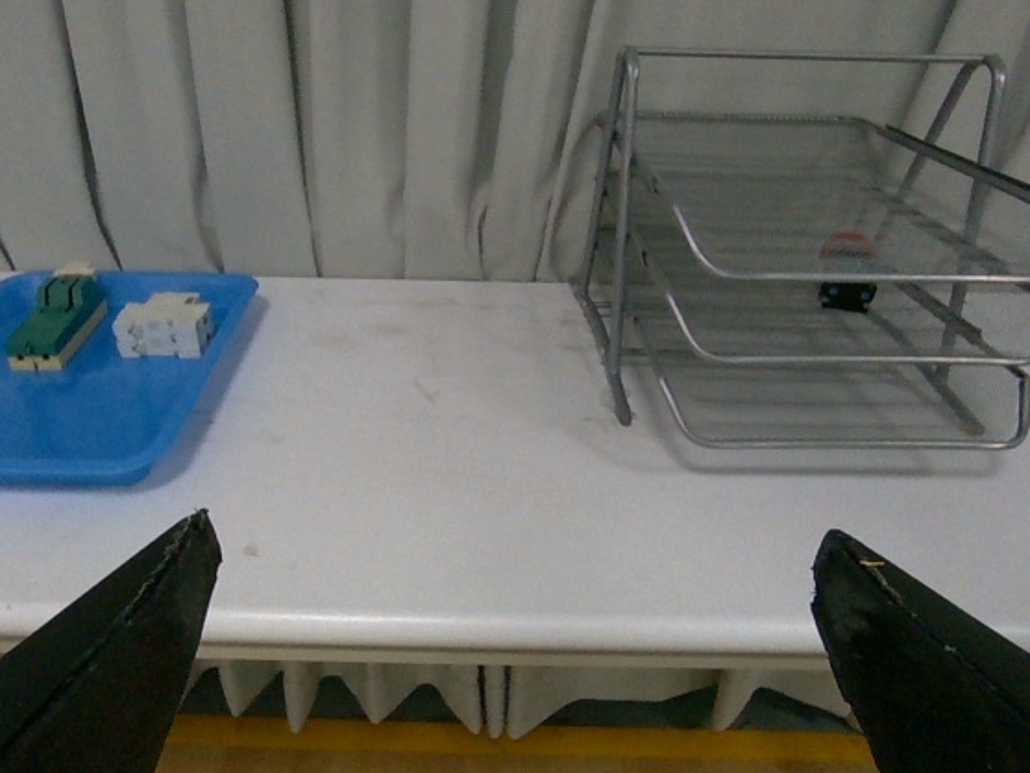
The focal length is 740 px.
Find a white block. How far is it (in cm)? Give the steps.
Pixel: (158, 326)
Edges: (113, 326), (211, 326)
Span in the image = 211 - 113 = 98 px
Real span: about 8.4 cm
Distance = focal length * real span / span in the image = 740 * 8.4 / 98 = 63.4 cm
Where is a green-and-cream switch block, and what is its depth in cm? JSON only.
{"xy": [56, 319], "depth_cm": 65.8}
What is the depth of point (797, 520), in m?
0.491
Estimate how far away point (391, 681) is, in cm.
107.9
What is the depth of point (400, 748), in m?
1.135
